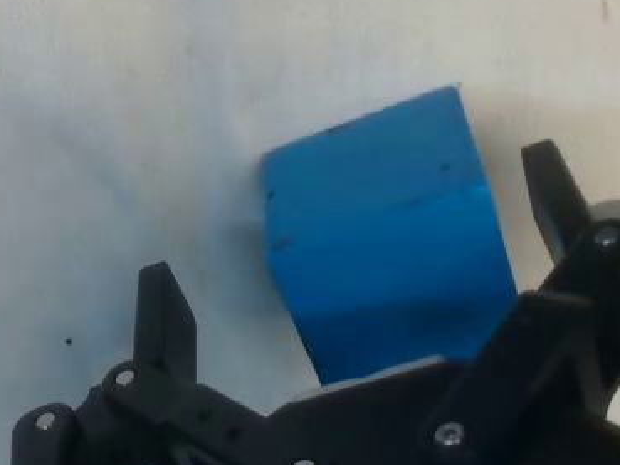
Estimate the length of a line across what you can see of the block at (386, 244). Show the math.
Actual span ≈ 4.9 cm
Endpoints: (275, 280), (495, 210)
Span in the image = √((495 − 275)² + (280 − 210)²) = 231 px
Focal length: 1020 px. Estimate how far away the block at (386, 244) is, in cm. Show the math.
Depth = focal length × actual span ÷ span in the image = 1020 × 4.9 ÷ 231 = 21.6 cm
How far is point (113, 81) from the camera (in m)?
0.255
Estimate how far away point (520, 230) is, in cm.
27.6
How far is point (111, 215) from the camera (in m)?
0.278
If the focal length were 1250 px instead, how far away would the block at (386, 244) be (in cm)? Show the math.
Depth = focal length × actual span ÷ span in the image = 1250 × 4.9 ÷ 231 = 26.5 cm
